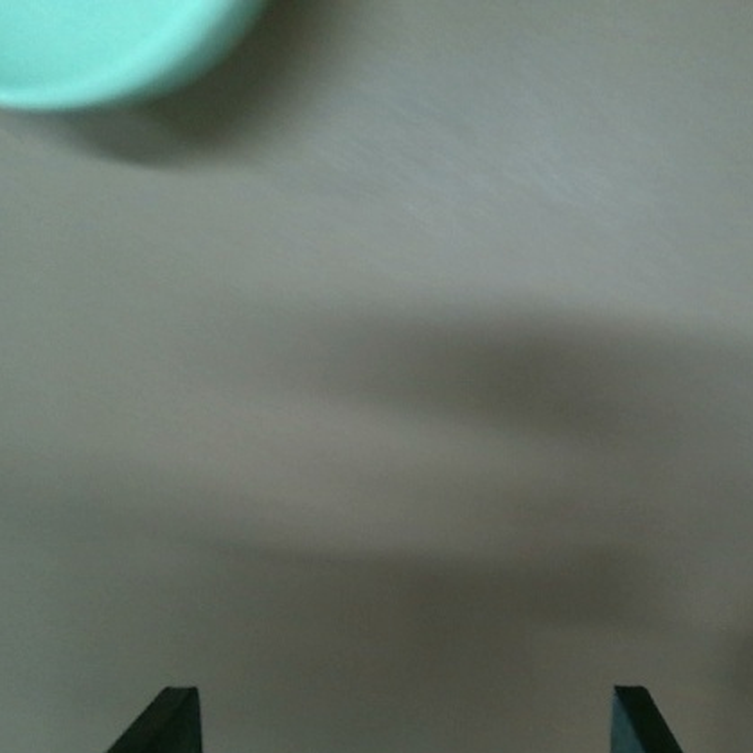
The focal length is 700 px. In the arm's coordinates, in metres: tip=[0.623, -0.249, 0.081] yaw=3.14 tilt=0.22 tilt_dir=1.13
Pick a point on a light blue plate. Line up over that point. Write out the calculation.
Light blue plate: at (33, 54)
Spot straight below the gripper: (445, 541)
Offset right in the image ~ -0.114 m
Offset up in the image ~ 0.159 m
Image right, in the arm's axes = (cos(yaw), sin(yaw)) = (cos(3.14), sin(3.14)) = (-1.000, 0.002)
Image up, in the arm's axes = (-sin(yaw), cos(yaw)) = (-0.002, -1.000)
Move = offset right * image right + offset up * image up = -0.114 * (-1.000, 0.002) + 0.159 * (-0.002, -1.000) = (0.114, -0.159) m
Target = tip + move = (0.623, -0.249) + (0.114, -0.159) = (0.737, -0.408) m
Distance to move = sqrt(0.114**2 + (-0.159)**2) = 0.196 m
Lined up already (within 0.02 m)? 0.196 >= 0.02, so no
